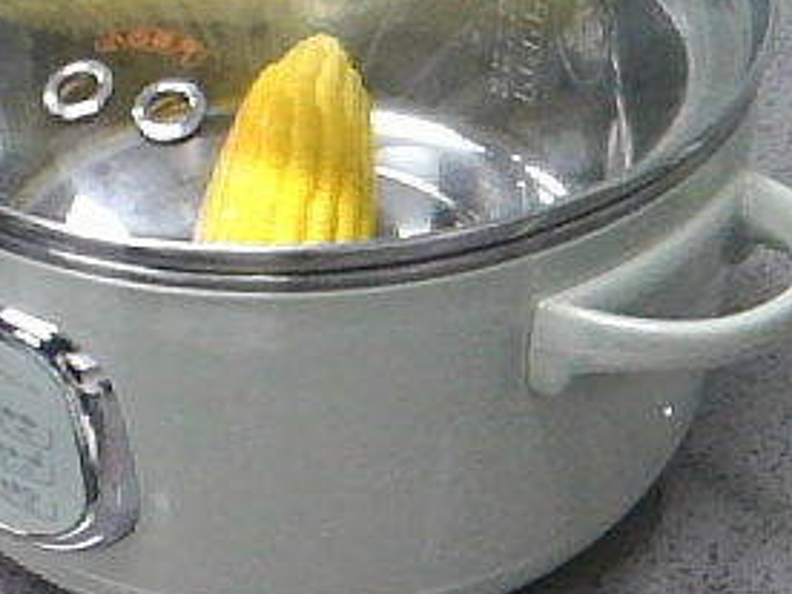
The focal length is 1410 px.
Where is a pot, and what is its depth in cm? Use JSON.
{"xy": [374, 431], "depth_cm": 31.4}
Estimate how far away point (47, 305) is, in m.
0.306
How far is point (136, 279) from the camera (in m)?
0.293
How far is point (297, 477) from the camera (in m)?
0.322
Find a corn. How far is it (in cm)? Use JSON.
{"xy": [297, 165], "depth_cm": 39.6}
